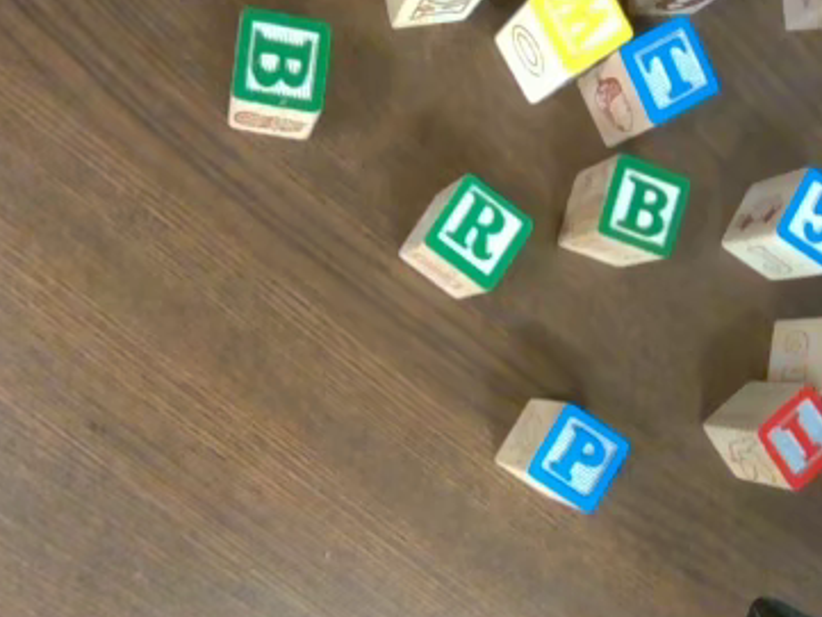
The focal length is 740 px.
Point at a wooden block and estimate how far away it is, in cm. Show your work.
Location: (283, 51)
Edge pixels: (235, 67), (327, 82)
Size in pixels = sqrt((327 - 235)^2 + (82 - 67)^2) = 93 px
Real size: about 3.0 cm
Depth = focal length * real size / size in pixels = 740 * 3.0 / 93 = 23.9 cm
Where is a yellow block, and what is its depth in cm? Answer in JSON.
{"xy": [586, 19], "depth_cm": 25.7}
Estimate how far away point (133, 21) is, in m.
0.263
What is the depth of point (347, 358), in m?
0.281
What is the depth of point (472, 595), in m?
0.294
